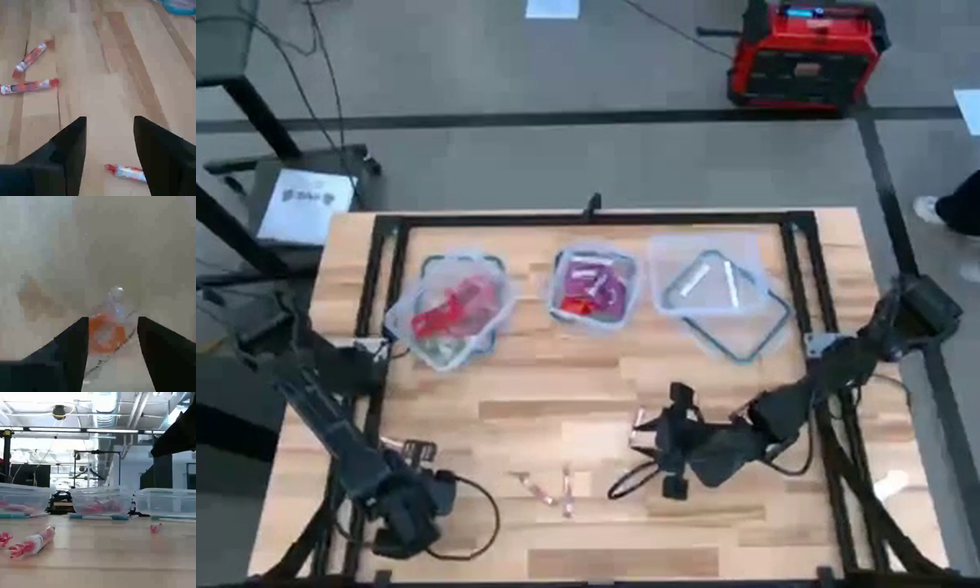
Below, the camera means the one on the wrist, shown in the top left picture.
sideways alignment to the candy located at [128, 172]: Right 24 millimetres
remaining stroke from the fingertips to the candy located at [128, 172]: 53 millimetres
